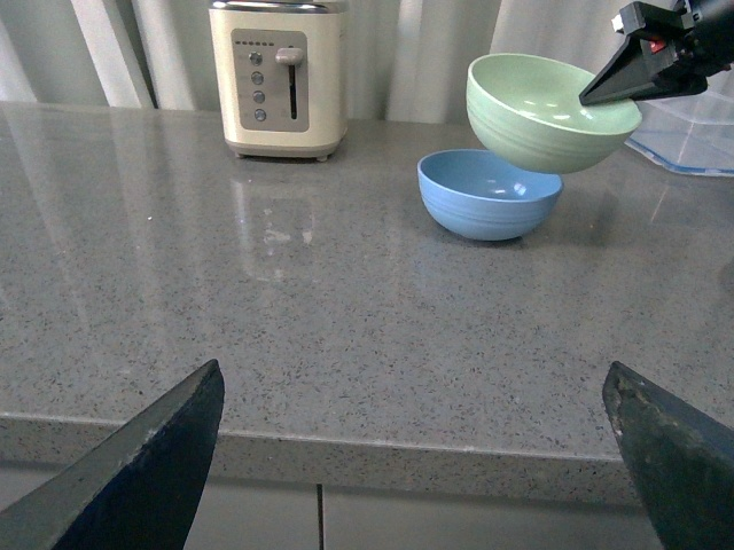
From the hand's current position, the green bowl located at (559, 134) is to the right.
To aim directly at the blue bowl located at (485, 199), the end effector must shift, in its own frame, down.
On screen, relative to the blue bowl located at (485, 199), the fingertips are lower.
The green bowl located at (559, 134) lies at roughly 33.3 cm from the camera.
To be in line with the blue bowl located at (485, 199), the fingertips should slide 8.6 cm to the right.
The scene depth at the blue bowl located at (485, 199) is 36.5 cm.
